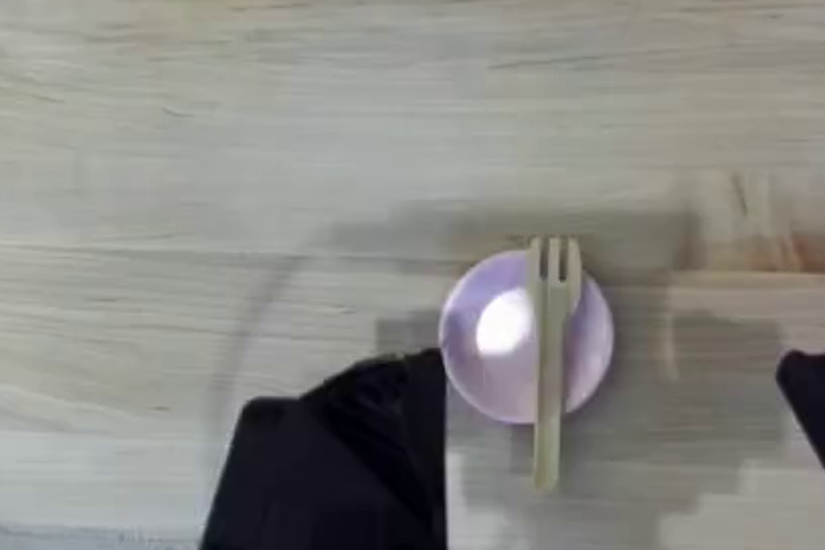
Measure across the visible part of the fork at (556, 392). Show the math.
Real span ≈ 11.6 cm
Edges: (556, 237), (556, 488)
Span in the image = 488 - 237 = 251 px
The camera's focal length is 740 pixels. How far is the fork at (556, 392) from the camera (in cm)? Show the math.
Depth = focal length * real span / span in the image = 740 * 11.6 / 251 = 34.2 cm
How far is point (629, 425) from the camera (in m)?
0.35
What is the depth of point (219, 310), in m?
0.36
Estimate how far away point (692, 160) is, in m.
0.34
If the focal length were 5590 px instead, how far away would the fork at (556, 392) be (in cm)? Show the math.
Depth = focal length * real span / span in the image = 5590 * 11.6 / 251 = 258.3 cm
